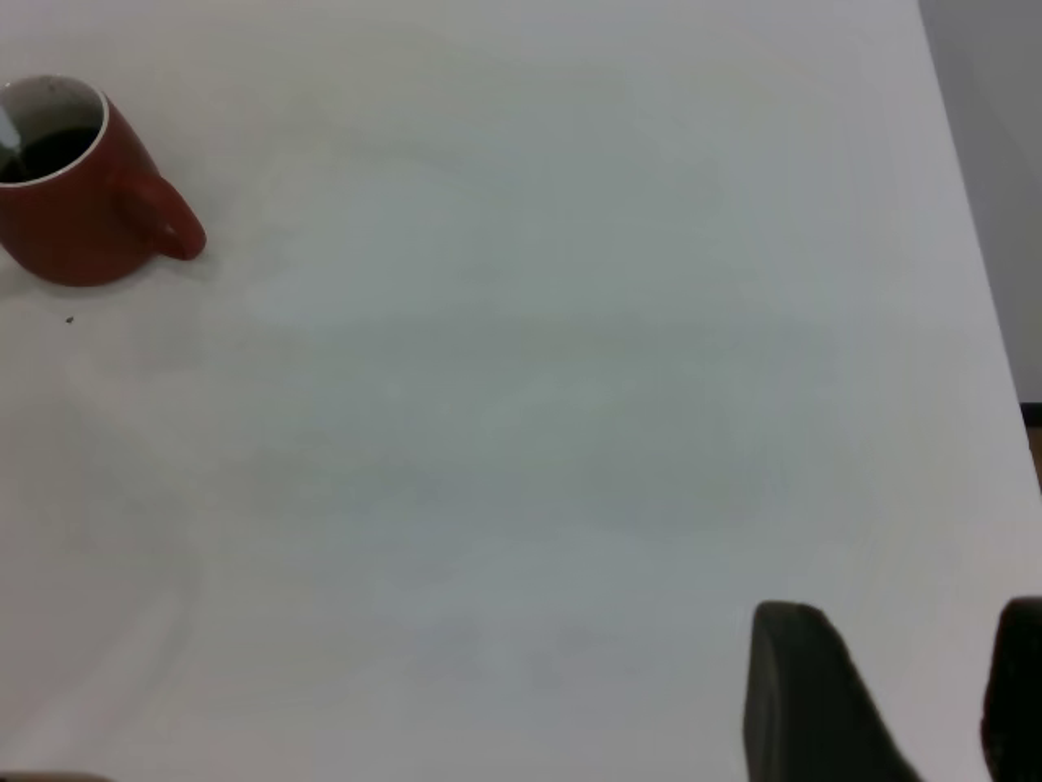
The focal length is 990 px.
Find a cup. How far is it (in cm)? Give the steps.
Position in the image: (74, 210)
Opposite edges: (103, 93), (103, 284)
Apparent size = 284 - 93 = 191 px
True size: about 11.0 cm
Depth = focal length * true size / apparent size = 990 * 11.0 / 191 = 57.0 cm
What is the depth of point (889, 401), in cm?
53.7
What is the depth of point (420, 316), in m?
0.57
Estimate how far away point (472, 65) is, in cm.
66.7
